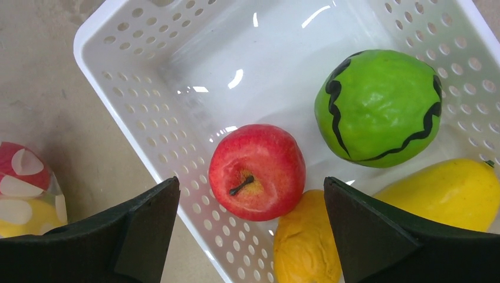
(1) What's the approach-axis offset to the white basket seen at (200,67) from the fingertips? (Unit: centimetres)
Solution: 13.7 cm.
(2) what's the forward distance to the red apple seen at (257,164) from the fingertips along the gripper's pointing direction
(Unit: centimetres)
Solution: Approx. 2.8 cm.
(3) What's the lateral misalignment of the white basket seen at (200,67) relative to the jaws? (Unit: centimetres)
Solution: 4.9 cm left, approximately.
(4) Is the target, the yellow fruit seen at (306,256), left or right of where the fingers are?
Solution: Right, as far as I can tell.
